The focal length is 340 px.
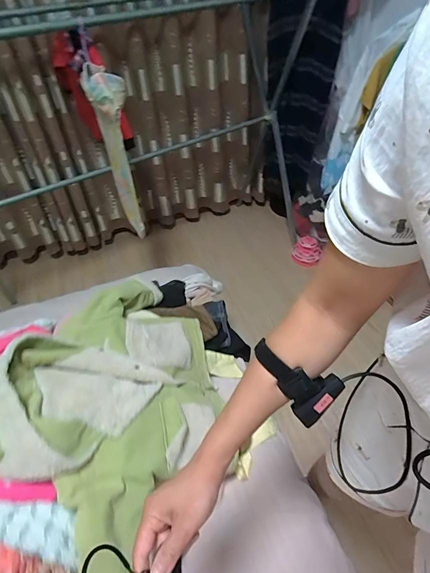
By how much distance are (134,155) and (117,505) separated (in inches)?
54.05

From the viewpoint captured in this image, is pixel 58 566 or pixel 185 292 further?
pixel 185 292

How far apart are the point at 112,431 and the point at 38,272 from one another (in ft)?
5.508

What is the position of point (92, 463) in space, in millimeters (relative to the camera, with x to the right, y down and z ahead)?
(-207, 300, 581)

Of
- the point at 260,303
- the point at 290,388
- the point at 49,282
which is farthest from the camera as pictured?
the point at 260,303

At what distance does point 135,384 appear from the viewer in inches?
27.84

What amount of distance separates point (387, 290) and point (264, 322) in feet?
6.194

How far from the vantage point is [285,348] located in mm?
389

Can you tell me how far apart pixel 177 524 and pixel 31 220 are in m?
1.949

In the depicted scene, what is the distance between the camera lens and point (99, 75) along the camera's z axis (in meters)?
0.959

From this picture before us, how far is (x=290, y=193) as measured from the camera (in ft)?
6.972

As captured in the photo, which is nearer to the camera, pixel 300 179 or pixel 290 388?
pixel 290 388

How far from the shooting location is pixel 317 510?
2.367 feet

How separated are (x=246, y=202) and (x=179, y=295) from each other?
1594mm

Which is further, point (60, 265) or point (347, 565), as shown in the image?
point (60, 265)

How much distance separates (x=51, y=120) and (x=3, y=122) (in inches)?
9.74

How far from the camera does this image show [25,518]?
1.698 feet

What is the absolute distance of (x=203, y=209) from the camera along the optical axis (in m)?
2.360

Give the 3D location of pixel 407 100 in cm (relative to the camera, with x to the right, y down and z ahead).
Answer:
(10.6, -10.2, 18.9)

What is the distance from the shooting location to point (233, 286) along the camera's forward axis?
7.749 feet

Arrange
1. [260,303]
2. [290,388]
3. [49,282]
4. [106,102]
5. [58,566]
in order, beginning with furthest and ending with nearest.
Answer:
[260,303], [49,282], [106,102], [58,566], [290,388]

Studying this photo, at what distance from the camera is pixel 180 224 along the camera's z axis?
94.51 inches

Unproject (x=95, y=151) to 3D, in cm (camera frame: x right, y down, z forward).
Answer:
(-63.1, -71.1, 181.3)
